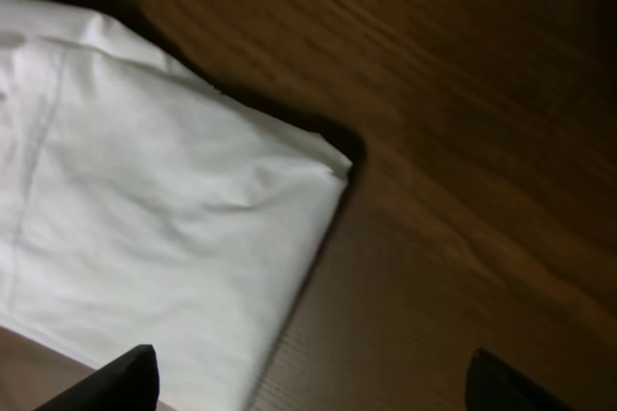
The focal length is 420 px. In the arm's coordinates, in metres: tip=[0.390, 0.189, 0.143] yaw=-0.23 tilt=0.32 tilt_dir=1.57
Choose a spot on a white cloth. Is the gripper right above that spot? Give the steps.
White cloth: at (120, 204)
Spot straight below the gripper: (333, 257)
Error right in the image ≈ -0.129 m
Error up in the image ≈ 0.030 m
Image right, in the arm's axes = (cos(yaw), sin(yaw)) = (cos(-0.23), sin(-0.23)) = (0.974, -0.228)
Image up, in the arm's axes = (-sin(yaw), cos(yaw)) = (0.228, 0.974)
Move = error right · image right + error up · image up = -0.129 · (0.974, -0.228) + 0.030 · (0.228, 0.974) = (-0.119, 0.059) m
Target = tip + move = (0.390, 0.189) + (-0.119, 0.059) = (0.271, 0.248) m
Length of the move = √((-0.119)² + 0.059²) = 0.133 m
Lined up (within 0.02 m)? 0.133 ≥ 0.02, so no
